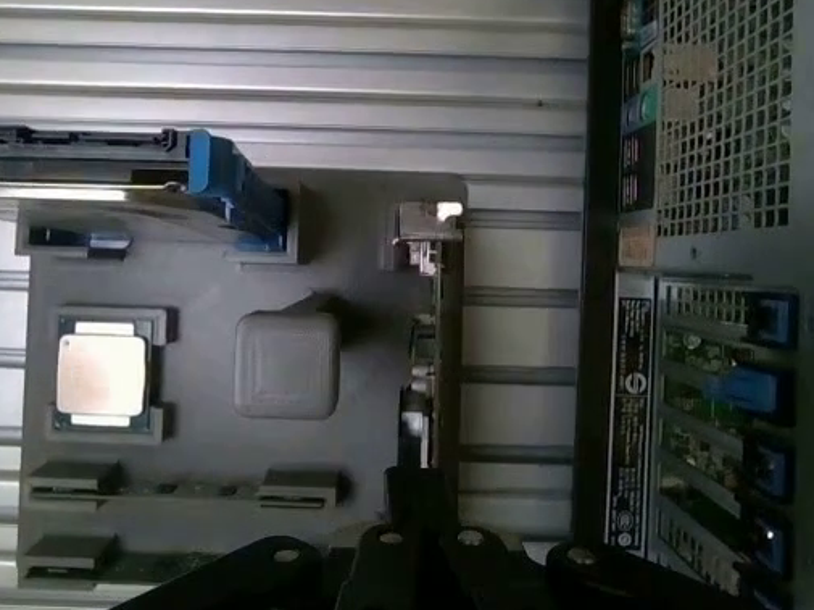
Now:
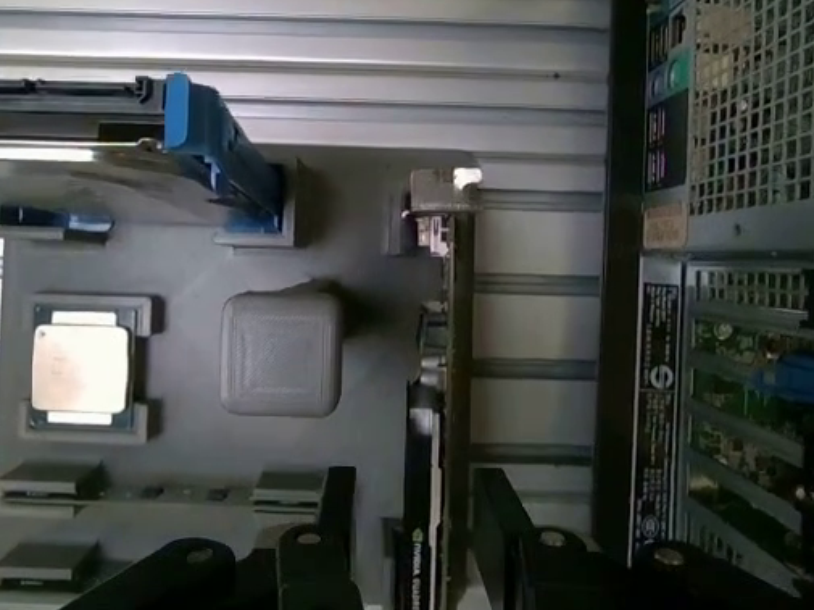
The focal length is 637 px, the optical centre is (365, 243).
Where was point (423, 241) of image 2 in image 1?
[414, 260]
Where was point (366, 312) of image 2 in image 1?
[363, 322]
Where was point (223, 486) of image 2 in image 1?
[232, 483]
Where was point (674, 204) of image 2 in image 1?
[644, 225]
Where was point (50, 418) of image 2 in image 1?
[74, 420]
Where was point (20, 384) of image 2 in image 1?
[46, 389]
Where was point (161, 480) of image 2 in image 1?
[175, 477]
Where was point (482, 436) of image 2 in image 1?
[470, 437]
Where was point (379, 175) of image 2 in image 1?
[376, 196]
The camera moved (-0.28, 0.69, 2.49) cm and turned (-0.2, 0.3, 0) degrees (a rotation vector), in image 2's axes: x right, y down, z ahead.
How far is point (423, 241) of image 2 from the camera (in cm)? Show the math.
In image 1: (414, 260)
Lens distortion: small
Corrected for the turn = (414, 260) rotated by (0.2, -0.3, 0) degrees = (411, 258)
Parallax in y = 258 − 241 = 17 px
Pixels from centre = 258 − 243 = 15 px
Depth = (focal length × move down − pixels from centre × move ahead) ÷ parallax = (637 × 0.69 − 15 × 2.49) ÷ 17 = (439.53 − 37.35) ÷ 17 = 402.18 ÷ 17 = 23.7 cm
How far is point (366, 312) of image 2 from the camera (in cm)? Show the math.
In image 1: (363, 322)
Lens distortion: small
Corrected for the turn = (363, 322) rotated by (0.2, -0.3, 0) degrees = (360, 320)
Parallax in y = 320 − 312 = 8 px, too small to triangulate
Depth by eye ≈ 29.1 cm
